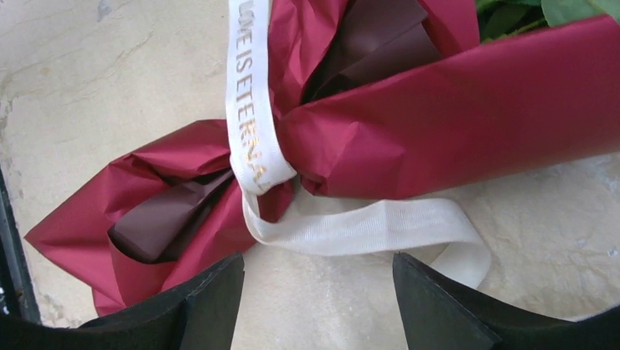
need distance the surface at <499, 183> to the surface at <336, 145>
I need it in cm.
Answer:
9.2
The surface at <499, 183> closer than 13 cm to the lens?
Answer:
Nope
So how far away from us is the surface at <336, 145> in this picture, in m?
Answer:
0.167
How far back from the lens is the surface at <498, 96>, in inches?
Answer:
4.8
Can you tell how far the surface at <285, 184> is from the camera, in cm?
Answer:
21.9
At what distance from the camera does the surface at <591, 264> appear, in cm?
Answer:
17.0
